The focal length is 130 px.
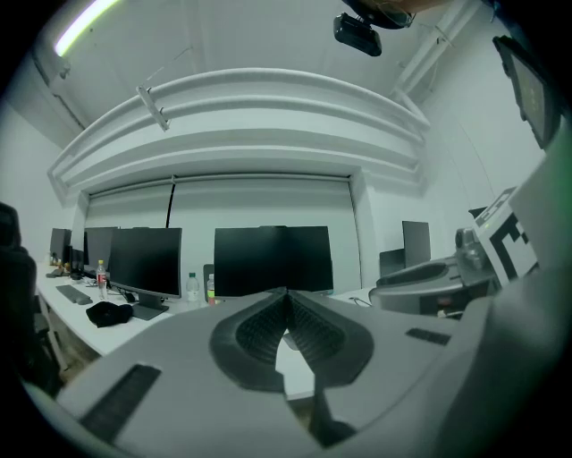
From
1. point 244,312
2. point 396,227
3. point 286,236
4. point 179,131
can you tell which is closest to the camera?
point 244,312

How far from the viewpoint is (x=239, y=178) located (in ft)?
3.696

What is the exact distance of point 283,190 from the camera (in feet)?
3.831

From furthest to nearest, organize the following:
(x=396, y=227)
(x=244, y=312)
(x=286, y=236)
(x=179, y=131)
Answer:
(x=396, y=227) → (x=179, y=131) → (x=286, y=236) → (x=244, y=312)

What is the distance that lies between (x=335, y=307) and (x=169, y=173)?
152.6cm

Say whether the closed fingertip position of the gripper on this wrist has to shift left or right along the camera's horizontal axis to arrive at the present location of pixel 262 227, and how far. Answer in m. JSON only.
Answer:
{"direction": "left", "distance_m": 0.119}

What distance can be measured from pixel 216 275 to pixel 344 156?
4.325ft

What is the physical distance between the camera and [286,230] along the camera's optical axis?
615 millimetres

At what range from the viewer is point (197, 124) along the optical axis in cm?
84.1

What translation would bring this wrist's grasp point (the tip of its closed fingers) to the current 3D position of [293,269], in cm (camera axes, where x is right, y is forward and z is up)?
(2.2, 46.8, -13.5)

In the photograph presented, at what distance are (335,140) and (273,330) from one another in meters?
1.359

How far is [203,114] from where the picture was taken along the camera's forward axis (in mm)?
862

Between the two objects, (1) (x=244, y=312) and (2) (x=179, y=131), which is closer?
(1) (x=244, y=312)

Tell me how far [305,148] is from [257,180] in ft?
1.642

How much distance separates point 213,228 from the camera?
1.021 metres

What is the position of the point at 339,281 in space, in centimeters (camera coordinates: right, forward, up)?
(45.0, 107.1, -46.8)

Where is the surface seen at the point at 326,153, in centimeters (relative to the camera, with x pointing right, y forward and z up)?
(34.9, 107.2, 64.6)

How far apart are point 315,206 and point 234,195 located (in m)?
0.709

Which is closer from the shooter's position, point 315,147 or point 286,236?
point 286,236

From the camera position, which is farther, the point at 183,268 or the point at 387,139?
the point at 387,139

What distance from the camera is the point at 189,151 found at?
0.919 meters

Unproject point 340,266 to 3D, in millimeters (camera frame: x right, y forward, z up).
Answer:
(471, 1102, -341)

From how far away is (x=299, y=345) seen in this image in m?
0.087

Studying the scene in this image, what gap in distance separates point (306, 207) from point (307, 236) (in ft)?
1.942

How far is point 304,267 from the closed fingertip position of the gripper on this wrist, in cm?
49.8

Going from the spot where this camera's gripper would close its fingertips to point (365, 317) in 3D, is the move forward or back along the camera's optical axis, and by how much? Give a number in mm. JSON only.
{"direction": "back", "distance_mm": 51}

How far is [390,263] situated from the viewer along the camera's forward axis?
2.943ft
